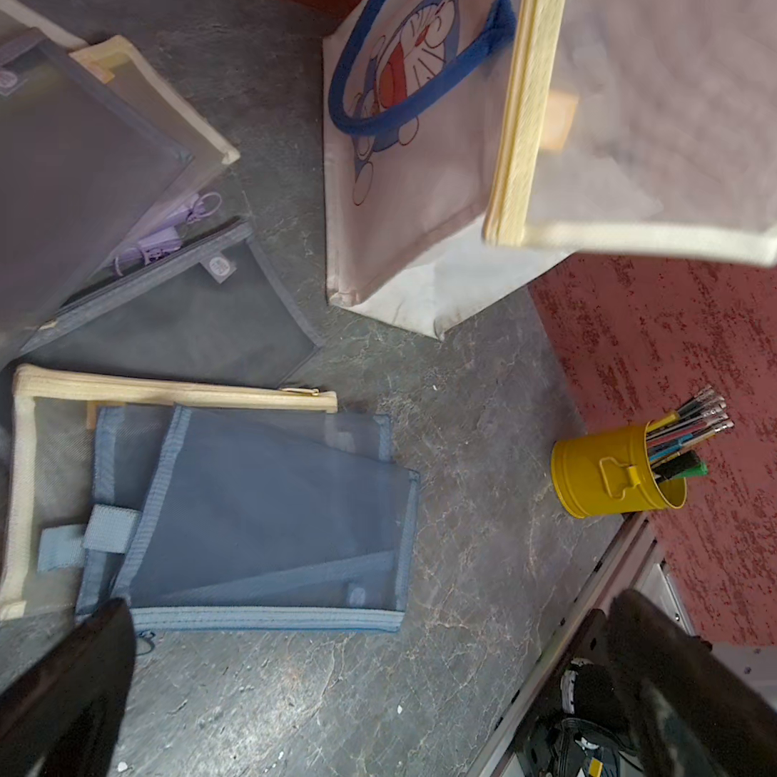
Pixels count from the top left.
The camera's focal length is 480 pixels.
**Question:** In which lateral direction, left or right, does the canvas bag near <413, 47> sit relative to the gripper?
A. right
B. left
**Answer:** A.

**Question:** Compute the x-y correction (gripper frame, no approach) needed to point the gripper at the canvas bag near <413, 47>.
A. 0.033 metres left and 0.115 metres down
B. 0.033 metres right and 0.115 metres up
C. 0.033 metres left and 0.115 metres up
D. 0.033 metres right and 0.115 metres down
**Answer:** B.

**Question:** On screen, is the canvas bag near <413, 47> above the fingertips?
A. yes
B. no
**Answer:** A.

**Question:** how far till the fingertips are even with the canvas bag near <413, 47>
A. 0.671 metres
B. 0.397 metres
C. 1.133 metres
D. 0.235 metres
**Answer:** B.

